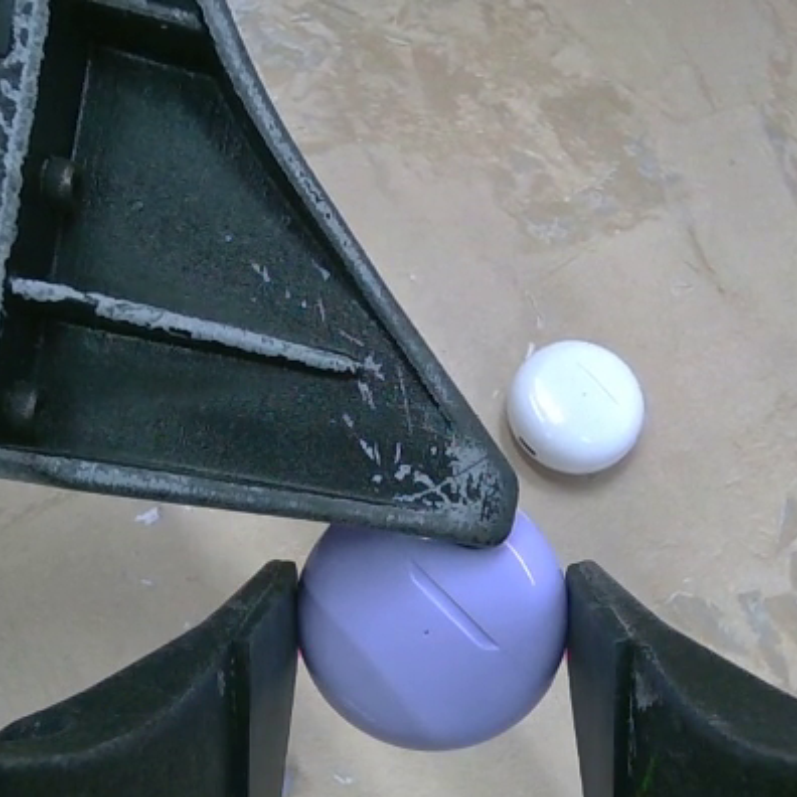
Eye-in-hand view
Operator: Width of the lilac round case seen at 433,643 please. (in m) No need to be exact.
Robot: 0.05
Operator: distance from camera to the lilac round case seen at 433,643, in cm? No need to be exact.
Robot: 13
